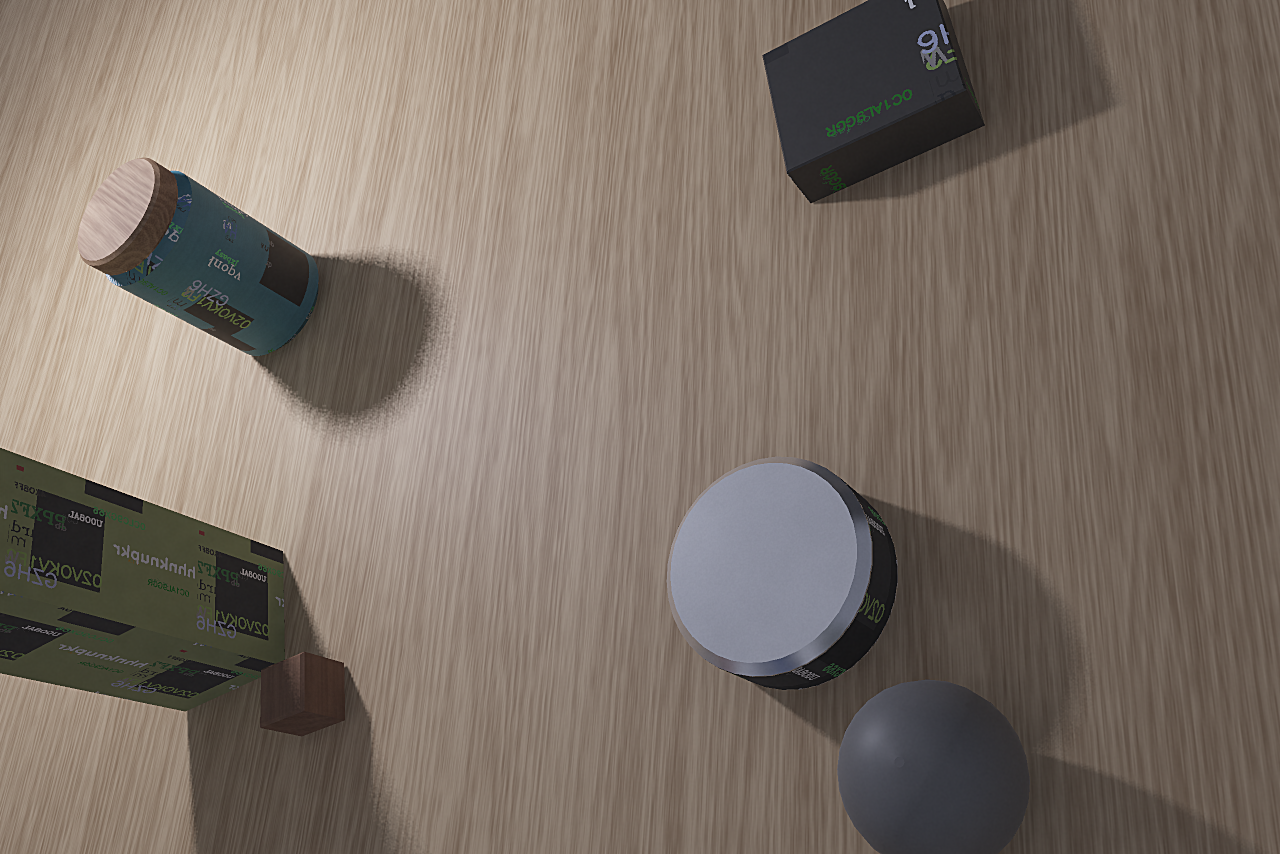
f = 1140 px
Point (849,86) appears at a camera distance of 19.6 inches.
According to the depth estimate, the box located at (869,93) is 19.3 inches from the camera.
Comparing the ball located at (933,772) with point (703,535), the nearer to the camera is the ball located at (933,772).
